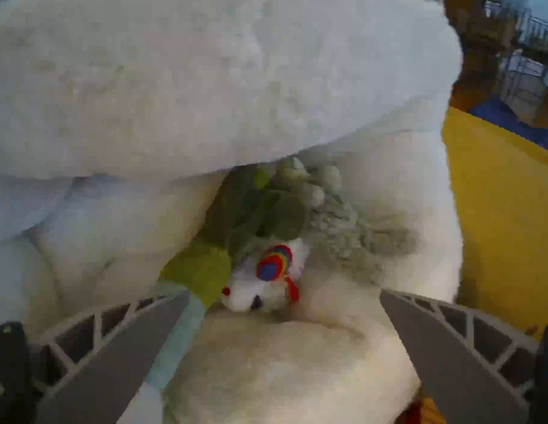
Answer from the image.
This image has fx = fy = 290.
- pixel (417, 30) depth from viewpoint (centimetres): 17.2
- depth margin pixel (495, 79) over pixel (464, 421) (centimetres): 304.4
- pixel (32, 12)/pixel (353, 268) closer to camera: pixel (32, 12)
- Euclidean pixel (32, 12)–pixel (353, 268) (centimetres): 22.9
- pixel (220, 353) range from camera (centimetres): 19.4
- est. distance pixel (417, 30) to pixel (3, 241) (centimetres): 33.0
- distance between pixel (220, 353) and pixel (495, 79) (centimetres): 434.4
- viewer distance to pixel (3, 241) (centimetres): 19.1
